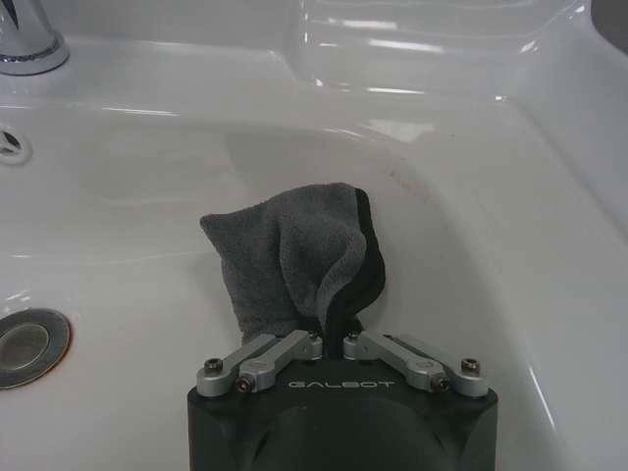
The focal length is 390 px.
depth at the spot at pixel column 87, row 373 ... 27.0 cm.
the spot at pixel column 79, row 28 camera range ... 28.3 cm.
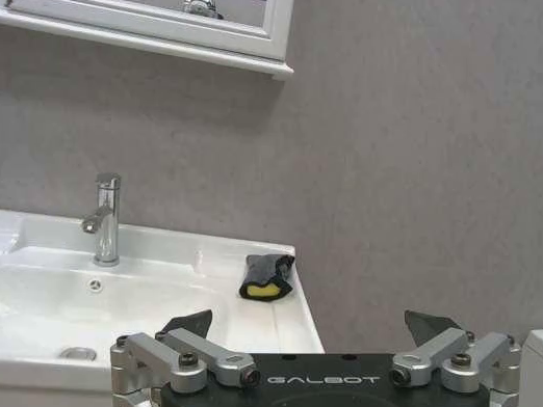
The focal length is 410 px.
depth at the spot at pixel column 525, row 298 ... 95.5 cm.
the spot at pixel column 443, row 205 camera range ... 90.6 cm.
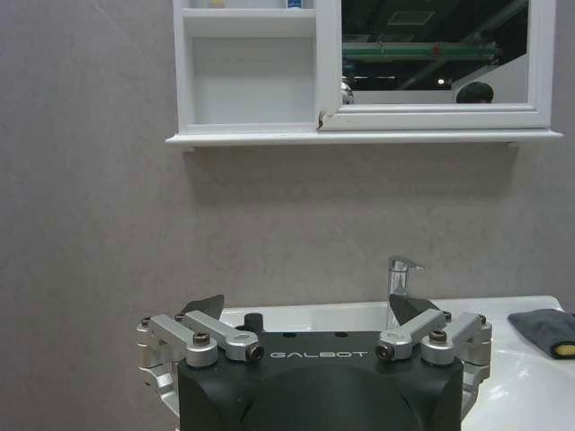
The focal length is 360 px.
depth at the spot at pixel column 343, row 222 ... 77.8 cm.
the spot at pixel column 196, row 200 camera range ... 74.7 cm.
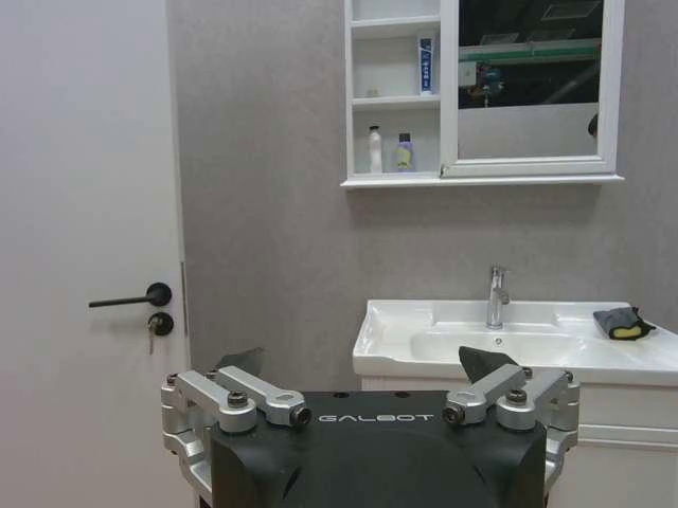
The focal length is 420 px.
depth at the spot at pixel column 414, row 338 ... 111.5 cm.
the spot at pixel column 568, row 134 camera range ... 111.5 cm.
